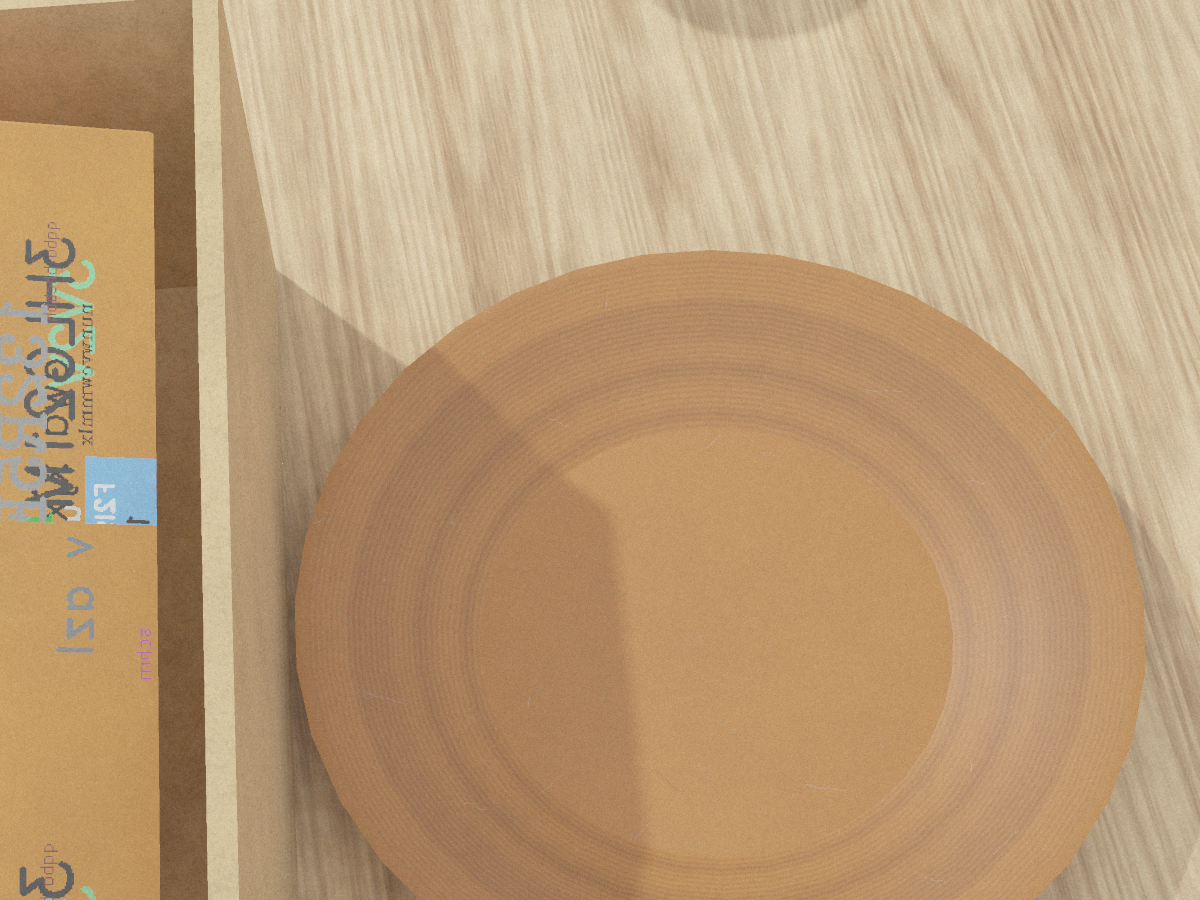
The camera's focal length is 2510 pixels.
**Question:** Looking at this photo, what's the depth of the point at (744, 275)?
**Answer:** 65.0 cm

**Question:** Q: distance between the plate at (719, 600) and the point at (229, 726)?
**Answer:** 17.5 cm

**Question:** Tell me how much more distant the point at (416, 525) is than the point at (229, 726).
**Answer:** 14.3 cm

